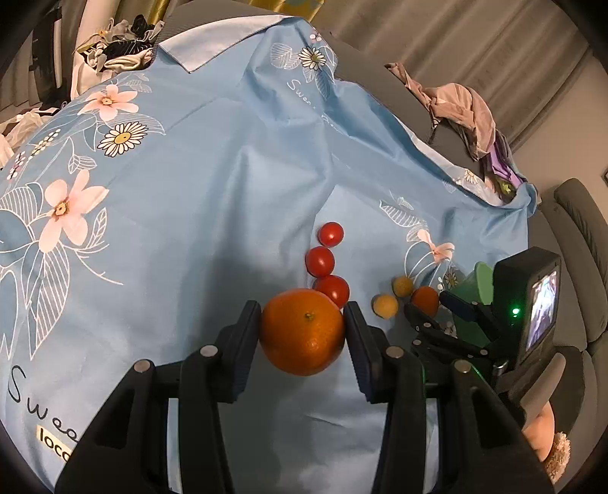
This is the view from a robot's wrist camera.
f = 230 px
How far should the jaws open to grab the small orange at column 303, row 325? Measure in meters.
0.039 meters
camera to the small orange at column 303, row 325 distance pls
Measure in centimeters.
9.9 centimeters
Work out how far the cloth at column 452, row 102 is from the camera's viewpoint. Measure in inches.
18.5 inches
